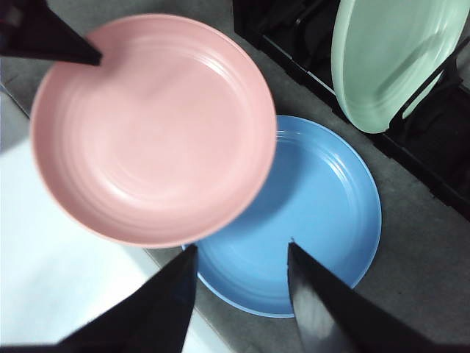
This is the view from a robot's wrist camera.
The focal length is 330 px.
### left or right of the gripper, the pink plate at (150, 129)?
It's left for the pink plate at (150, 129).

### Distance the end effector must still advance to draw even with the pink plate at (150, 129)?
About 17.0 centimeters, forward only.

